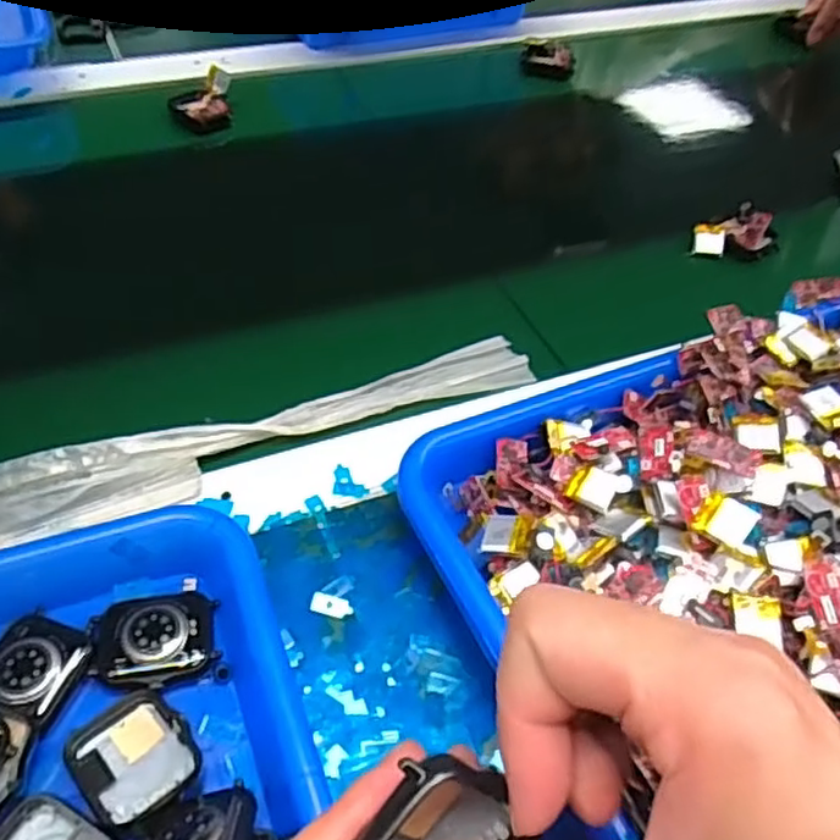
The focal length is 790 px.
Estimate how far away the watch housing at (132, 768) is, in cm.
28.4
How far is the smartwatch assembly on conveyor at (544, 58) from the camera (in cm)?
71.8
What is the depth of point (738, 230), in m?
0.534
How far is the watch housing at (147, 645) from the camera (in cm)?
31.3
